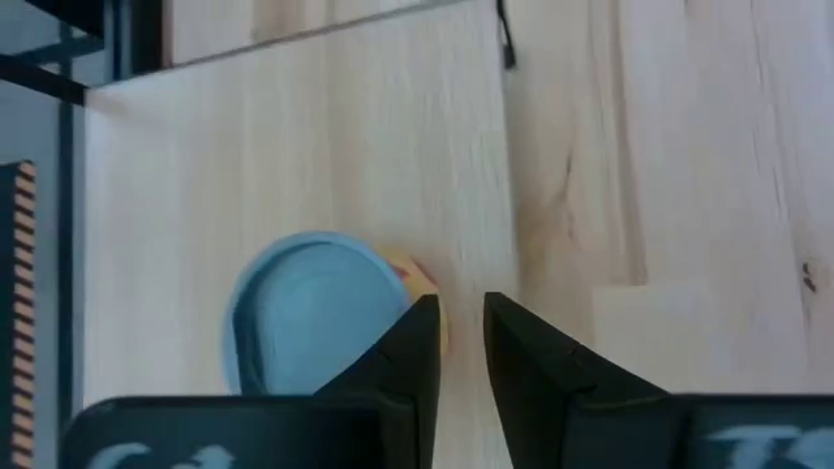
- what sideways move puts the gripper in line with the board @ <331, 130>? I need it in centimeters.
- left by 4.4 cm
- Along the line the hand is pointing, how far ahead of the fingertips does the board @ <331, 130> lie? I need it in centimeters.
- 6.6 cm
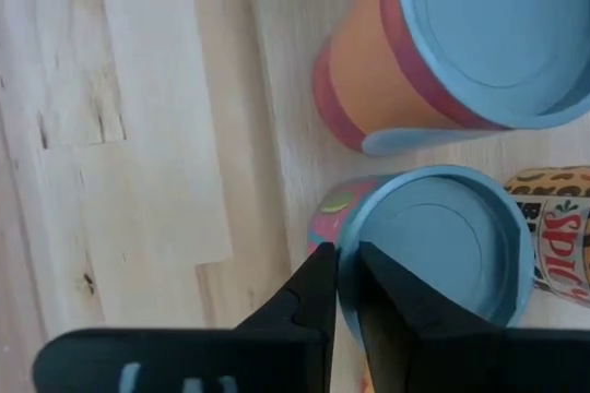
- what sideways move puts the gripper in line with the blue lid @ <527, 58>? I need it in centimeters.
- right by 4.4 cm
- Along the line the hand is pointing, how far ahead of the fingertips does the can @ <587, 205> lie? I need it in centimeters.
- 2.8 cm
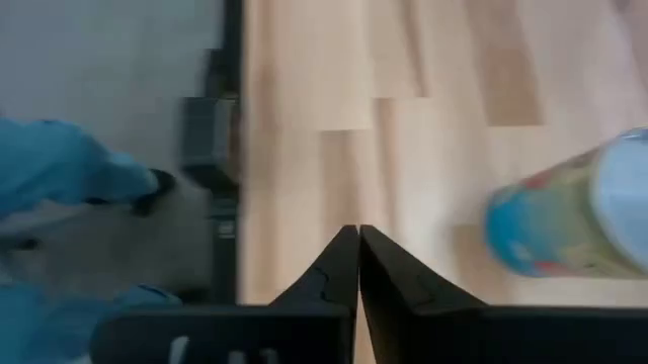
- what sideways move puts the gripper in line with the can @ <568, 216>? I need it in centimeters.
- right by 10.4 cm
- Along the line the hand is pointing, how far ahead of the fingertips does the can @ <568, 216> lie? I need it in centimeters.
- 4.4 cm
